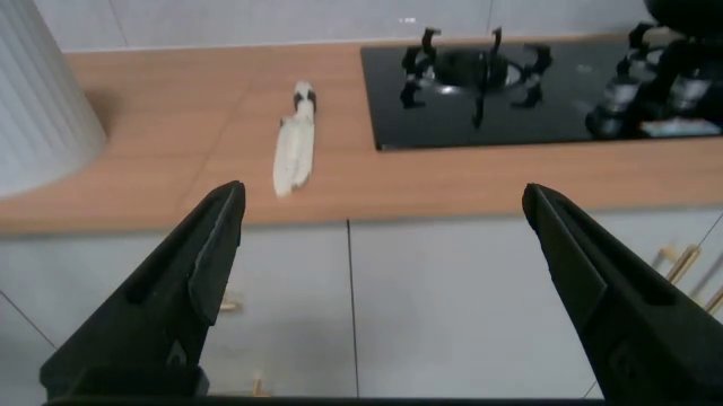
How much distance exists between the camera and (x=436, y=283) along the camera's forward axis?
17.96 inches

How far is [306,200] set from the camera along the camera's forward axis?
0.343 metres

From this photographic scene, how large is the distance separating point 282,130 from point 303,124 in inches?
0.96

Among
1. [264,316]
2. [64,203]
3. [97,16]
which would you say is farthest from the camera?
[97,16]

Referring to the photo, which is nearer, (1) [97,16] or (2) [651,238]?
(2) [651,238]

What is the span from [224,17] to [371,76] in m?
0.423

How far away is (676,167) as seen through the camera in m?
0.383

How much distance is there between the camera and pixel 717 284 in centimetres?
51.0

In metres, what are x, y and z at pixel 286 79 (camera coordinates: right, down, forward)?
(-0.117, -0.200, 0.596)

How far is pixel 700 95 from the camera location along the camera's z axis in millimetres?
497

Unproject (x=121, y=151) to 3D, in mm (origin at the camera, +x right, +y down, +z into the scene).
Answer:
(-268, -58, 414)

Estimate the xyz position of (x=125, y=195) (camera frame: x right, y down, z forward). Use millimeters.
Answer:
(-221, -7, 348)

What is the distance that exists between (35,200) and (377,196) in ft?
1.056

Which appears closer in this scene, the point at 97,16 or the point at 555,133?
the point at 555,133

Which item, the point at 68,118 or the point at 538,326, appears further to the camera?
the point at 538,326

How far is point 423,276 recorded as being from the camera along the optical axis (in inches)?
17.53

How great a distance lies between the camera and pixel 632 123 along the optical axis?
0.457m

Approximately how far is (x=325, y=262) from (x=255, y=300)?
11.2 cm

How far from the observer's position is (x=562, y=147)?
0.411 meters

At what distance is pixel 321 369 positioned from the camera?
1.926 feet

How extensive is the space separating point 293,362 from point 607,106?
0.583m

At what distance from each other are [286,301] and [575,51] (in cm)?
68.1

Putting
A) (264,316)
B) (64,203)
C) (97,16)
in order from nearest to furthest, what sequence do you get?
(64,203), (264,316), (97,16)
